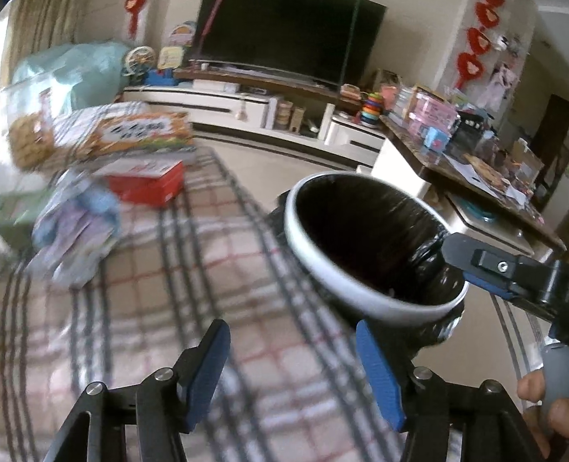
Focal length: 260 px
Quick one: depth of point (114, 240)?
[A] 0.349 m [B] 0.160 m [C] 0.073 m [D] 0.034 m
B

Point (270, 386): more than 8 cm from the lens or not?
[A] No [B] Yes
B

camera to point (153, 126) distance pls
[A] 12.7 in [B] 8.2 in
A

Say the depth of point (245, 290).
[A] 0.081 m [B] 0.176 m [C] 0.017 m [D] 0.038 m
B

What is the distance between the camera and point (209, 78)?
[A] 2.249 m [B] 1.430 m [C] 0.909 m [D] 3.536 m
B

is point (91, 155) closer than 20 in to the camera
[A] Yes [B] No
A

